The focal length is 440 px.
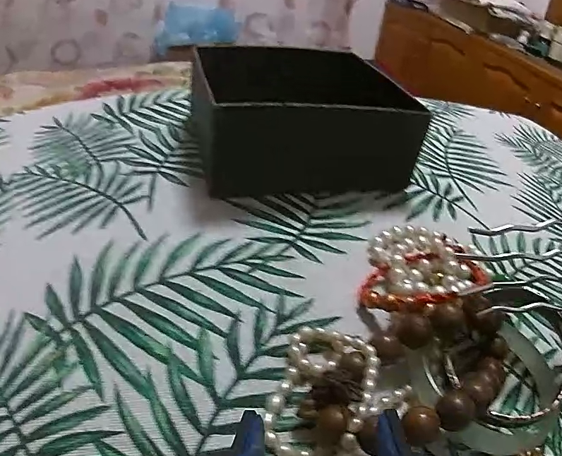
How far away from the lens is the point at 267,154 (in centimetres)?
23.1

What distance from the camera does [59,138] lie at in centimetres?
29.2

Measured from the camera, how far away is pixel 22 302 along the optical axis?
170mm

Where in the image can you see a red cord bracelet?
(376, 298)

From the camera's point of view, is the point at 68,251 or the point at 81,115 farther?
the point at 81,115

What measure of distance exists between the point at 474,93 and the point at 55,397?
1854mm

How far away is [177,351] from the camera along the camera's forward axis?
0.159 metres

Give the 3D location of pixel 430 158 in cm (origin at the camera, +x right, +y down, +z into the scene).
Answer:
(11.4, -5.7, 32.4)

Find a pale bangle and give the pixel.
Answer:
(520, 392)

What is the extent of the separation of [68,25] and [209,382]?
2124mm

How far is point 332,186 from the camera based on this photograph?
0.256 m

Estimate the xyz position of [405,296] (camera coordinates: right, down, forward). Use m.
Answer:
(0.050, 0.027, 0.169)

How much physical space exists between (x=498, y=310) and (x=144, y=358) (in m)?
0.139

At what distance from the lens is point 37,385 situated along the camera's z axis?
138 mm

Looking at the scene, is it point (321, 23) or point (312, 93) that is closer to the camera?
point (312, 93)

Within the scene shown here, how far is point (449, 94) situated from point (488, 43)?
325mm

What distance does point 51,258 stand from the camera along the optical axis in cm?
19.3

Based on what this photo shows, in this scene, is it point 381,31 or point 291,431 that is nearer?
point 291,431

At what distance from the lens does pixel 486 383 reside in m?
0.139

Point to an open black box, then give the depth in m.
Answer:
(308, 131), 0.228 m
